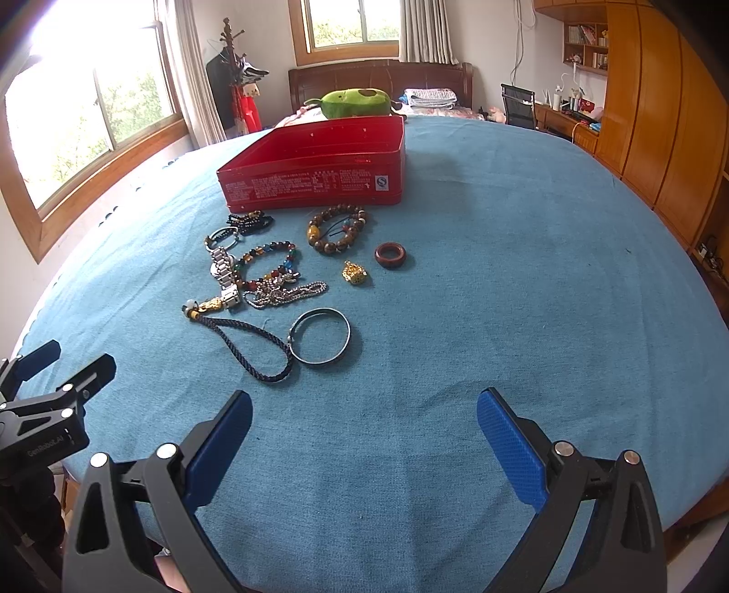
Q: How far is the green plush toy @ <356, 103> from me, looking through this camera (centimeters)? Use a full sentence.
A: In camera coordinates, the green plush toy @ <356, 103> has a depth of 55.7 cm.
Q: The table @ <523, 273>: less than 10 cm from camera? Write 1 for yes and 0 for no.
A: 0
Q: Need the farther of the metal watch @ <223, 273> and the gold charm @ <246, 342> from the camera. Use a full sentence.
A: Of the metal watch @ <223, 273> and the gold charm @ <246, 342>, the camera is farther from the metal watch.
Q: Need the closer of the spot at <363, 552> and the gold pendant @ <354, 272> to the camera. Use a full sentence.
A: Weighing the spot at <363, 552> against the gold pendant @ <354, 272> for camera distance, the nearer is the spot at <363, 552>.
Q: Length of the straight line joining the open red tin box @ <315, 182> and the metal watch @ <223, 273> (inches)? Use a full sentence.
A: The Euclidean distance from the open red tin box @ <315, 182> to the metal watch @ <223, 273> measures 5.9 in.
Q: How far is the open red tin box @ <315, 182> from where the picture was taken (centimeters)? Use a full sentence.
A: The open red tin box @ <315, 182> has a depth from the camera of 30.7 cm.
